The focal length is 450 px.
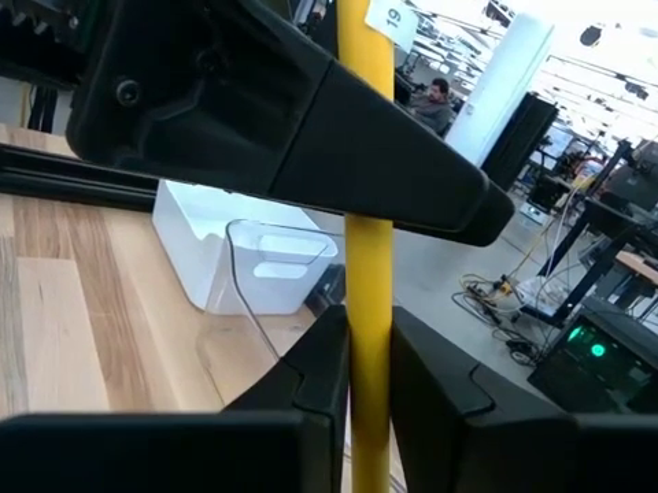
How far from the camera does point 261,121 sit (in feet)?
0.28

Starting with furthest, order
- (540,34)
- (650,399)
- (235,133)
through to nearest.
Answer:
(540,34) > (650,399) > (235,133)

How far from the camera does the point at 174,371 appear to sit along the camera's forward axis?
33.2 centimetres

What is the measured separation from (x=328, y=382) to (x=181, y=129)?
5.8cm

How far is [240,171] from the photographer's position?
0.289 ft

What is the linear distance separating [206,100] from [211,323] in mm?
330

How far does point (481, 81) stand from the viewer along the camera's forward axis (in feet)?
19.42

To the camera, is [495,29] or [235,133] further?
[495,29]

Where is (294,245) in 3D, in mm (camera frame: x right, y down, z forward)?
(-32, -1, 407)

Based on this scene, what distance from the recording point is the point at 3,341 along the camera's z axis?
0.946 ft

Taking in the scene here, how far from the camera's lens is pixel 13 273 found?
13.55 inches

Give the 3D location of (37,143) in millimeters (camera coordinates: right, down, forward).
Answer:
(-351, -125, 531)

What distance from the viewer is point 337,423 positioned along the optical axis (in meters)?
0.07

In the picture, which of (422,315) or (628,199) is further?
(628,199)

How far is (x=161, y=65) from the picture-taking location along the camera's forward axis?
0.09 meters

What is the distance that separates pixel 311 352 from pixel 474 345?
9.143 ft

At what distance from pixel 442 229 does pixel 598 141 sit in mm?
5607
